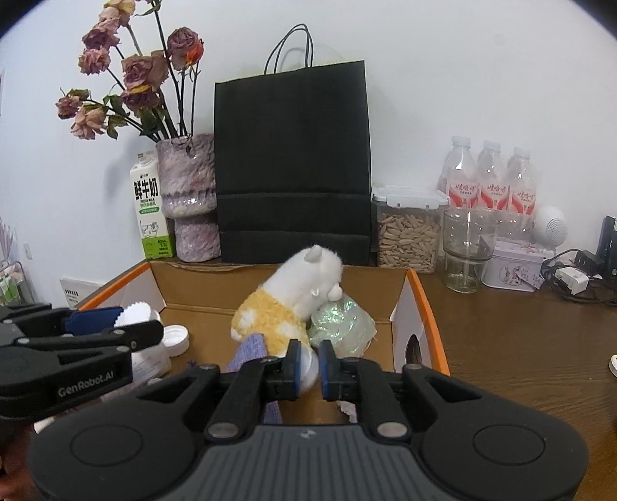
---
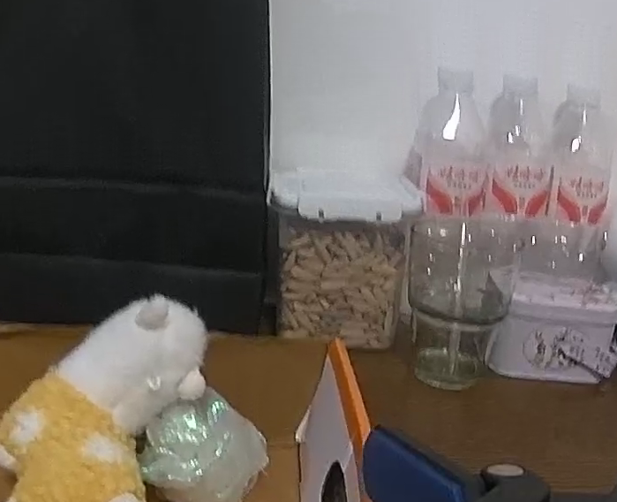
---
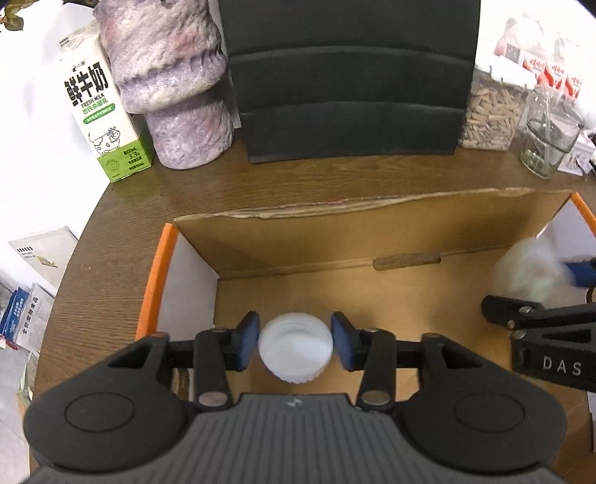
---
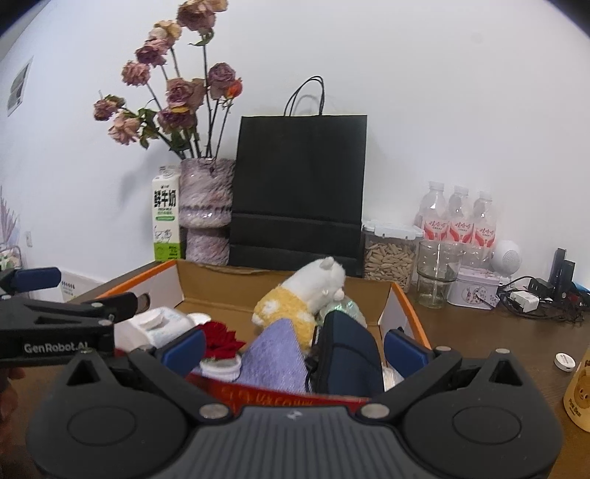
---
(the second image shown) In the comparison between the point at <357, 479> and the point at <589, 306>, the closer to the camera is the point at <357, 479>.
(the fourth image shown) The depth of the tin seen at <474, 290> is forty-four centimetres.
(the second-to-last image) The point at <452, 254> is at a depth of twenty-one centimetres.
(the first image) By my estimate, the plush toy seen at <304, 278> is twenty-five centimetres from the camera.
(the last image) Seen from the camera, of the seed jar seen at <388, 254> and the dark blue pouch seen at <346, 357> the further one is the seed jar.
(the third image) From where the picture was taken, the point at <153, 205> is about twenty-nine centimetres away.
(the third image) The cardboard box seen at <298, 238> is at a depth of nineteen centimetres.
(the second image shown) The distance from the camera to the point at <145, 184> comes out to forty-eight centimetres.
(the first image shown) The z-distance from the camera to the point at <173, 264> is thirty-three centimetres.
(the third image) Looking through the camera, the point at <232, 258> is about twenty centimetres away.
